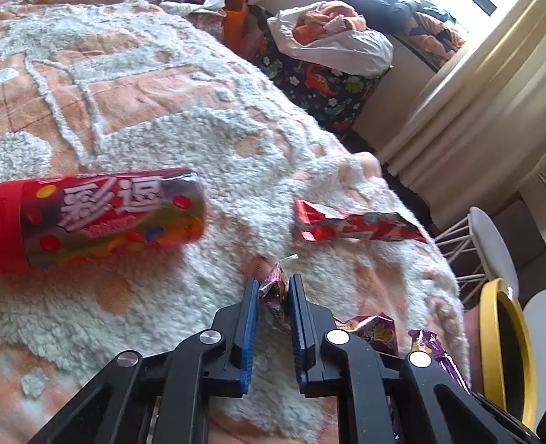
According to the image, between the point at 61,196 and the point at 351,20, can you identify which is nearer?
the point at 61,196

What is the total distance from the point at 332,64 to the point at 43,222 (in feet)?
3.12

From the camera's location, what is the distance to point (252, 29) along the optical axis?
118.3cm

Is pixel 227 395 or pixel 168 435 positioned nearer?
pixel 168 435

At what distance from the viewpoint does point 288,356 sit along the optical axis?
0.11 metres

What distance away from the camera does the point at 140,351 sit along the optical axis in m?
0.08

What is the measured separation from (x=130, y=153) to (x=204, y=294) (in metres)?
0.08

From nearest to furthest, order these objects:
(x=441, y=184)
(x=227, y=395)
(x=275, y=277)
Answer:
1. (x=227, y=395)
2. (x=275, y=277)
3. (x=441, y=184)

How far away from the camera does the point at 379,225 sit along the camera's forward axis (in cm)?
17.3

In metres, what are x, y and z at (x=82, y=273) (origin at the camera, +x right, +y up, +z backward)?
(-0.075, -0.020, -0.085)

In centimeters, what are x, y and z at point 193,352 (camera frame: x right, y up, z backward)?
(-2.3, -3.8, -6.9)

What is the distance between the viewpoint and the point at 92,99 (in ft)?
0.40

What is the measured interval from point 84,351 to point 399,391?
10.6 centimetres

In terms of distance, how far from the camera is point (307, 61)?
819 mm

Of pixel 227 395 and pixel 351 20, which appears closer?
pixel 227 395

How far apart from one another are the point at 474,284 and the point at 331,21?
1.11m

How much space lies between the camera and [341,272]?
153 millimetres

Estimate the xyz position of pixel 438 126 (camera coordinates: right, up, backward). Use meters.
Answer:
(0.725, 0.419, -0.957)

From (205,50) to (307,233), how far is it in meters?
0.21

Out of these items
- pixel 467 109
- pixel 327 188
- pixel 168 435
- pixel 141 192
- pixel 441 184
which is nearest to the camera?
pixel 168 435

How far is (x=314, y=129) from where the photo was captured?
0.23 meters

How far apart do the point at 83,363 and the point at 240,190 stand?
0.12 metres

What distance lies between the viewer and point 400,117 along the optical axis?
3.589ft
